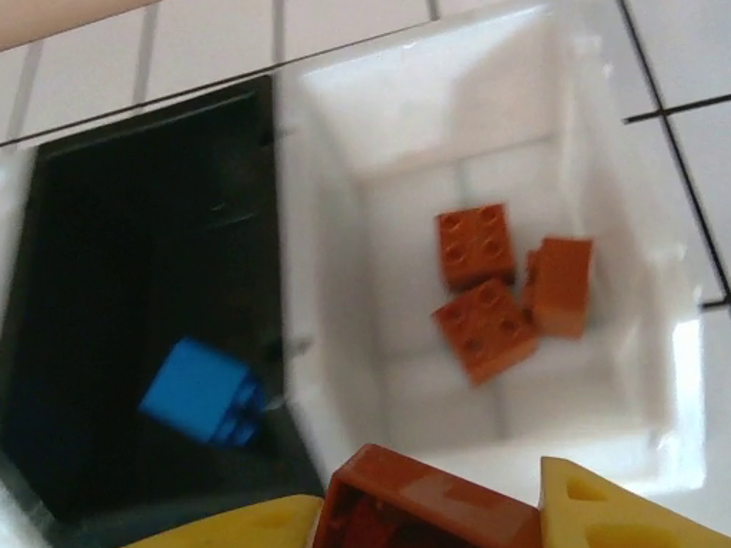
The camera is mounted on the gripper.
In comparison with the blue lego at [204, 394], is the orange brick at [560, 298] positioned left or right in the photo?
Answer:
Right.
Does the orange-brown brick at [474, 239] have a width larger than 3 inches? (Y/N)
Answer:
N.
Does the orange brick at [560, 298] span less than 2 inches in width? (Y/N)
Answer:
Y.
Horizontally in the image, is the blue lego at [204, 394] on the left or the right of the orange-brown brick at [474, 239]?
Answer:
Left.
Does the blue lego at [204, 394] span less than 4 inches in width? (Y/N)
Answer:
Y.
